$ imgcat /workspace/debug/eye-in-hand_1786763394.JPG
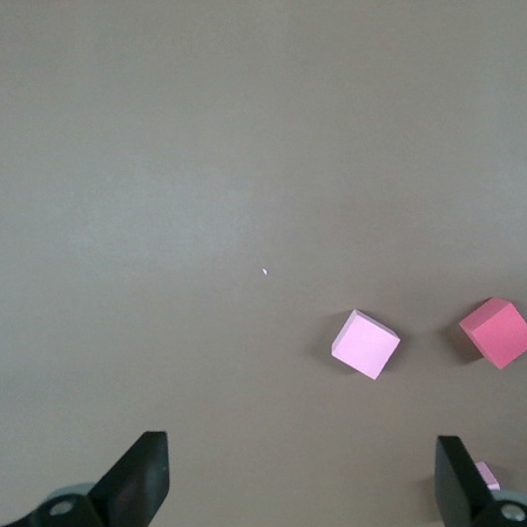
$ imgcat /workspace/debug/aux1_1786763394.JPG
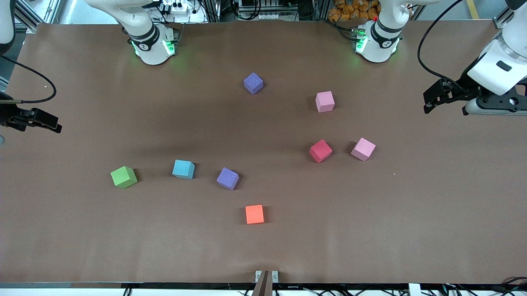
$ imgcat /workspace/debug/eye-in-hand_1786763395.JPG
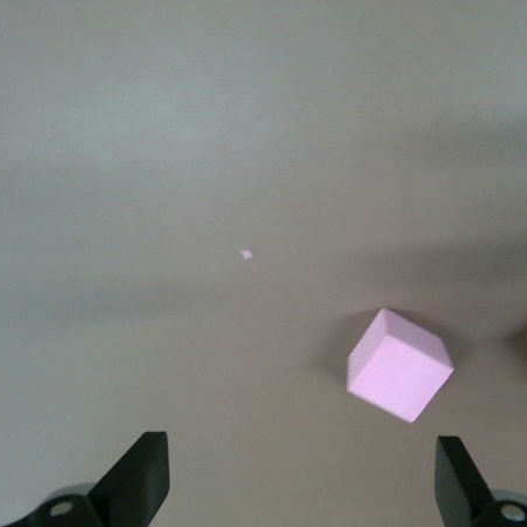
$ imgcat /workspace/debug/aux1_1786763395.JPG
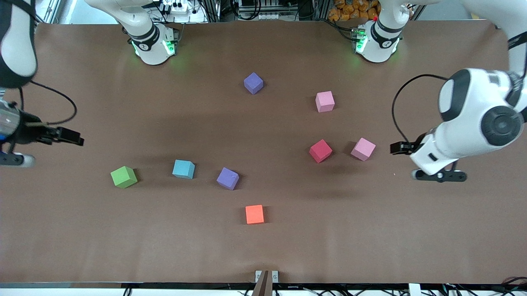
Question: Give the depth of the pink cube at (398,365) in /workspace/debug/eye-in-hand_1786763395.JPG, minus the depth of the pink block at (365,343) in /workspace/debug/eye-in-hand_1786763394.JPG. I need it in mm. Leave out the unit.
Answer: -194

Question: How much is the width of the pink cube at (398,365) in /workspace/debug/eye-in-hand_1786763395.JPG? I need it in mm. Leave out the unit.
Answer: 80

